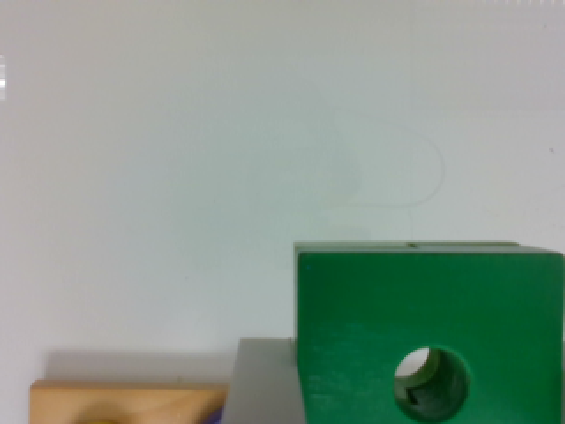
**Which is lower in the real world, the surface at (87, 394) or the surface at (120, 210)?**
The surface at (120, 210)

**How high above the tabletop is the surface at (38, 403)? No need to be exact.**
20 millimeters

